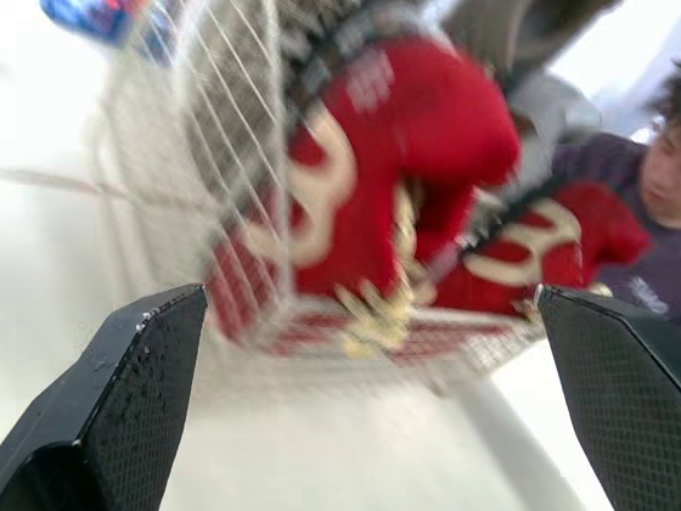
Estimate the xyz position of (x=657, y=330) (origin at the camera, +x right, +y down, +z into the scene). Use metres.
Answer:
(0.048, 0.011, 0.072)

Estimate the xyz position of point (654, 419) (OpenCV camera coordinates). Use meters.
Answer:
(0.043, 0.022, 0.066)

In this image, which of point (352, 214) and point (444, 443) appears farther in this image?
point (444, 443)

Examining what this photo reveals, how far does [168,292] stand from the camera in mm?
93

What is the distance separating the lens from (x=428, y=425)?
0.31m

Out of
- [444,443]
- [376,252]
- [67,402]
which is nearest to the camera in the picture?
[67,402]

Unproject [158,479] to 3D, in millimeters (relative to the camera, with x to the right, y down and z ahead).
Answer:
(-28, 35, 73)

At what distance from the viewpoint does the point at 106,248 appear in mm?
230

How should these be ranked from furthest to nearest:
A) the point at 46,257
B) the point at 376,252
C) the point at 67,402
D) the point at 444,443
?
the point at 444,443
the point at 46,257
the point at 376,252
the point at 67,402

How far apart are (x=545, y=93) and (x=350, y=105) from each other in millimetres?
158

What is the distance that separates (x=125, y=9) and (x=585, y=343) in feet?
1.23

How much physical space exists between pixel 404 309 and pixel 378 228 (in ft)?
0.08

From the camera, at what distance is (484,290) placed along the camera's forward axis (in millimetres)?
248

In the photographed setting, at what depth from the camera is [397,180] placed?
0.14m

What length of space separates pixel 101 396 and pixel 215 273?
11.7 cm

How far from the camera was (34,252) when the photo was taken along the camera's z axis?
204 millimetres

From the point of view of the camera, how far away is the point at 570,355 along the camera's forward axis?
0.299ft

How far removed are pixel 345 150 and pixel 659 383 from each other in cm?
10.6

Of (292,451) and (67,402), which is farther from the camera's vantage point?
(292,451)

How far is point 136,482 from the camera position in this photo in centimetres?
6.5

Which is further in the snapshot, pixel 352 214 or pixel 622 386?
pixel 352 214

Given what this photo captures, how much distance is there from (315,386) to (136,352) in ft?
0.69

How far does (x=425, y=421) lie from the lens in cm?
31.3
